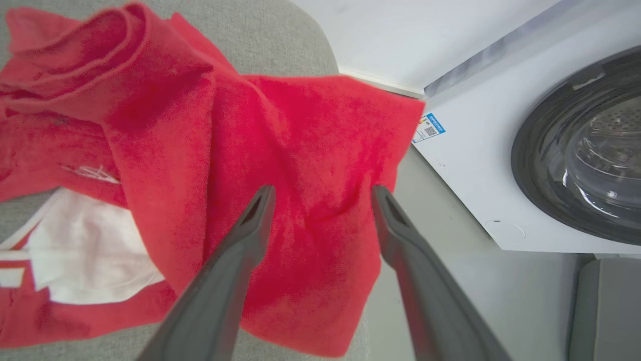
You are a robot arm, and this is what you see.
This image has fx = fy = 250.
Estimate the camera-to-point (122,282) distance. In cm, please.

11.2

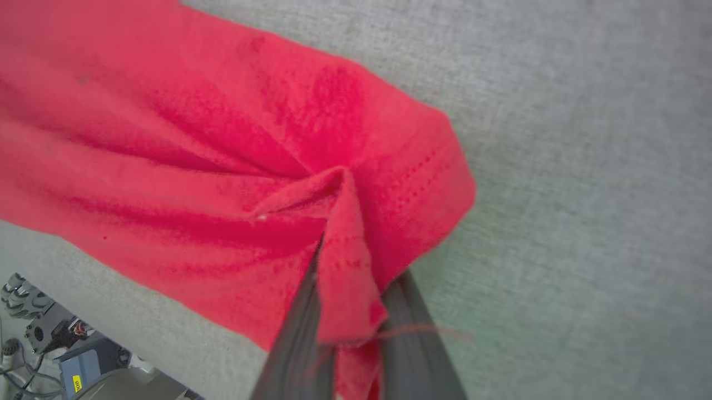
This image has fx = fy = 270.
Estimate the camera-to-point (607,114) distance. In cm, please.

8.7

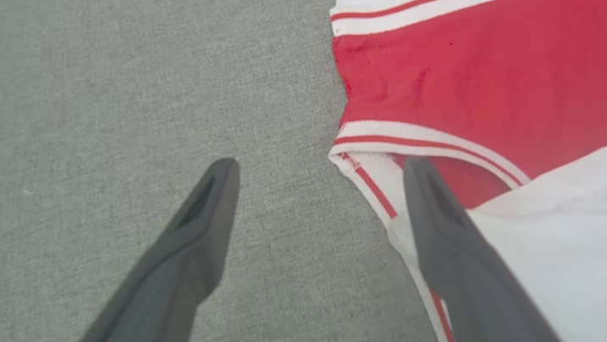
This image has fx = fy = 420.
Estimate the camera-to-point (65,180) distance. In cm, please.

22.6

